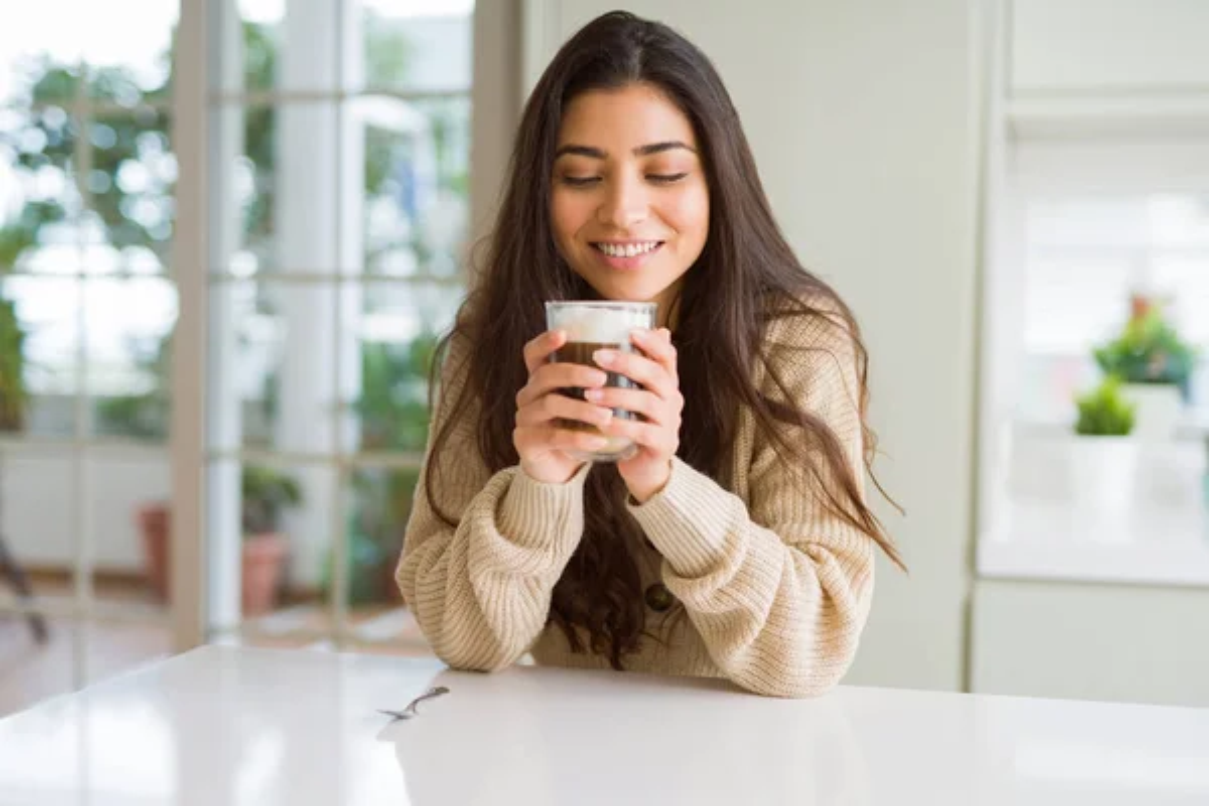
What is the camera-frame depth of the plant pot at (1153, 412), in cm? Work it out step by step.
Opposite edges: (1124, 393), (1180, 393)
True span across the line of sight ≈ 11.5 cm
Span in pixels = 1180 - 1124 = 56 px
Focal length ≈ 1260 px
Depth = focal length · true span / span in pixels = 1260 · 11.5 / 56 = 258.8 cm
